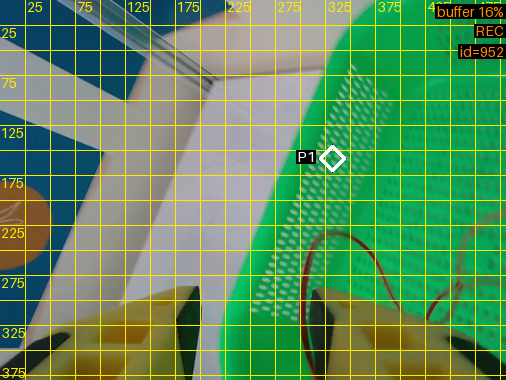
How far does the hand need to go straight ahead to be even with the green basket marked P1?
20.4 centimeters

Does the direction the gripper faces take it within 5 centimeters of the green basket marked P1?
no

